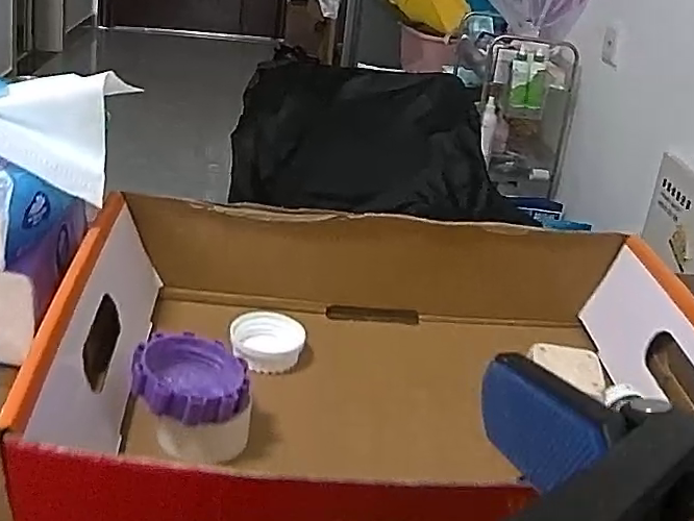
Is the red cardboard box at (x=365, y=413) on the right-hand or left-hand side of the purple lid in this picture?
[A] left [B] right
B
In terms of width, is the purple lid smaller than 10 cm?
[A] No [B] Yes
B
